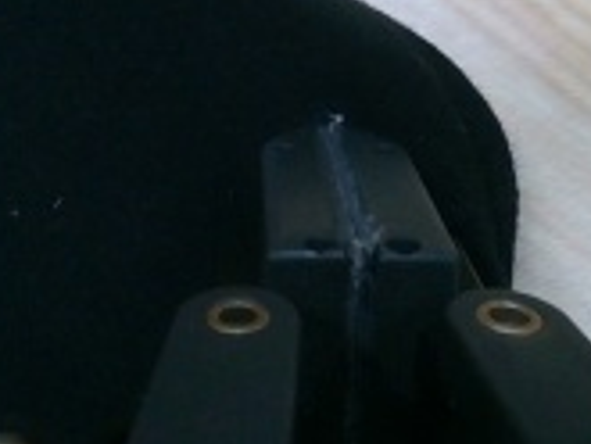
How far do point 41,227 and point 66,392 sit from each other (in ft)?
0.066

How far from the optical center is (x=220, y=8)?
0.107 metres

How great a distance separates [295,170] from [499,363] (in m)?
0.036

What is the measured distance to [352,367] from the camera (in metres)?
0.081

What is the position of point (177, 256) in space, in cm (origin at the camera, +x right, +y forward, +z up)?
(-1.5, 9.6, -0.4)

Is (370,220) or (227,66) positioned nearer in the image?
(370,220)

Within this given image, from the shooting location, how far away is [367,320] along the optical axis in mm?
79

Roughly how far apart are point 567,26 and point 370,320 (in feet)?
0.243

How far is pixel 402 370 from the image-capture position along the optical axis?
0.264 ft

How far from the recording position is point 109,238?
3.77 inches

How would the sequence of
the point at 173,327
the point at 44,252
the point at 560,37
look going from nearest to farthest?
the point at 173,327
the point at 44,252
the point at 560,37

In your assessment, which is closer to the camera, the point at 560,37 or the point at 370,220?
the point at 370,220

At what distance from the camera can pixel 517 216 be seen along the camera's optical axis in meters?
0.109

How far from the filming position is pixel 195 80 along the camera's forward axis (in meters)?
0.104

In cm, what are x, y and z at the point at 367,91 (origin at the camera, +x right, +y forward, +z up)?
(0.9, 10.1, 1.7)

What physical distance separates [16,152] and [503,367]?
66 millimetres

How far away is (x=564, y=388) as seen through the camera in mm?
64

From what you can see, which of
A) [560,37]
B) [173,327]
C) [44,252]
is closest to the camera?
[173,327]

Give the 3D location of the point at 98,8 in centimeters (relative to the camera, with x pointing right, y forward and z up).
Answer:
(-2.8, 10.8, 3.0)

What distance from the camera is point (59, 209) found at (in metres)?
0.096

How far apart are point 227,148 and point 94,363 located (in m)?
0.031

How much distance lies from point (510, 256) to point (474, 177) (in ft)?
0.038

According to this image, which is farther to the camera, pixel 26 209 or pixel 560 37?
pixel 560 37
